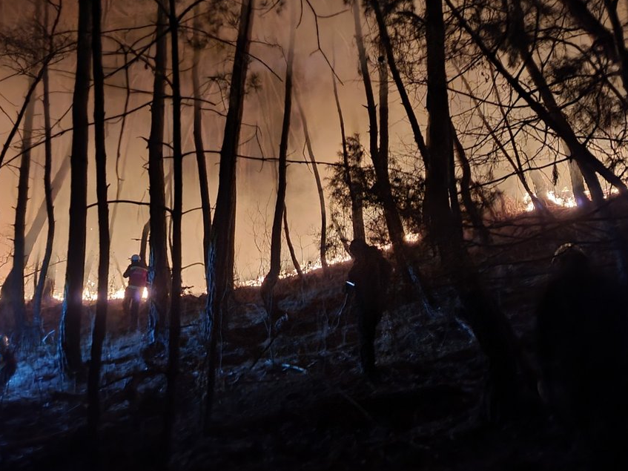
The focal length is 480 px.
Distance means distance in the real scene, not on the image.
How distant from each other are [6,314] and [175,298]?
631 inches

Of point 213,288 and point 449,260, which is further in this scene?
point 213,288

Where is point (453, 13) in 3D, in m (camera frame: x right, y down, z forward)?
(1.72, -2.74, 5.82)

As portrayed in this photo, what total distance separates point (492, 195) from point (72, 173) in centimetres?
874

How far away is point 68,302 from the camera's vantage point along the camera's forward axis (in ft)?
35.2

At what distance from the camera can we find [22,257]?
15.6 metres

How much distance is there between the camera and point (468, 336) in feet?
28.1

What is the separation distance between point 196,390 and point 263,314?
3.86 meters

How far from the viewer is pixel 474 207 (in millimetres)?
6284

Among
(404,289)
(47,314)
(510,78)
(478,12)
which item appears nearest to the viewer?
(510,78)

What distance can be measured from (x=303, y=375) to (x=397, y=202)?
12.0 feet

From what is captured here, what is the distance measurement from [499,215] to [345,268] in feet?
43.3

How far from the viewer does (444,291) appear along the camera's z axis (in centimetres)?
964

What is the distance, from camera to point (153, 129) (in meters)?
11.9

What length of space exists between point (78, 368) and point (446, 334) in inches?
309

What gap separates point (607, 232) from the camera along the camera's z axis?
5027mm

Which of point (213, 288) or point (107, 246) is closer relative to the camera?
point (107, 246)

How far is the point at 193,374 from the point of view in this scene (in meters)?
10.1

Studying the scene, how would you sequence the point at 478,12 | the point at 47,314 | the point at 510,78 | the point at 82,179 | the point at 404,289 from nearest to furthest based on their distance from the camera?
the point at 510,78 < the point at 478,12 < the point at 404,289 < the point at 82,179 < the point at 47,314

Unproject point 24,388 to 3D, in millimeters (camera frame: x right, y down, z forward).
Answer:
(-6327, 3344, 10777)

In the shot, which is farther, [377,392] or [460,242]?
[377,392]

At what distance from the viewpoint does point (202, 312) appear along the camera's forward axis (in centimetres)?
1583

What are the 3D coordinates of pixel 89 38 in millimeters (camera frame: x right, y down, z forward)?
(-4781, -4190, 10291)
